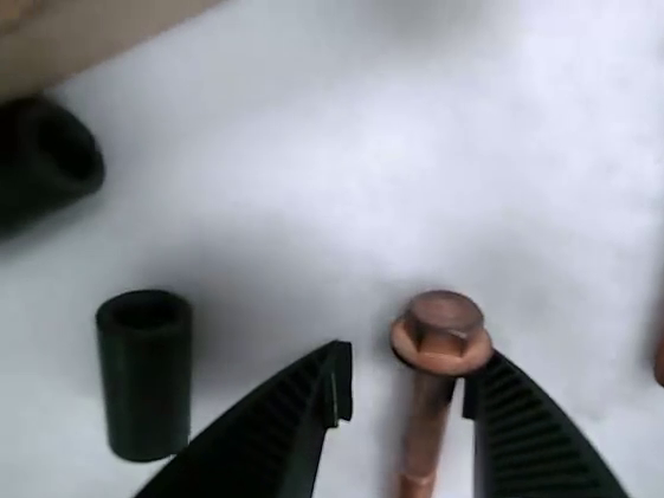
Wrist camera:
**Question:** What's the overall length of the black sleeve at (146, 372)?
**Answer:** 39 mm end to end.

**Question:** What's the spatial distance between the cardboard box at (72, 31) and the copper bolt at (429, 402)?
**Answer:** About 94 mm apart.

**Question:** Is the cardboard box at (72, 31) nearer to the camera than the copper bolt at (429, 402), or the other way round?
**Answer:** Closer: the cardboard box

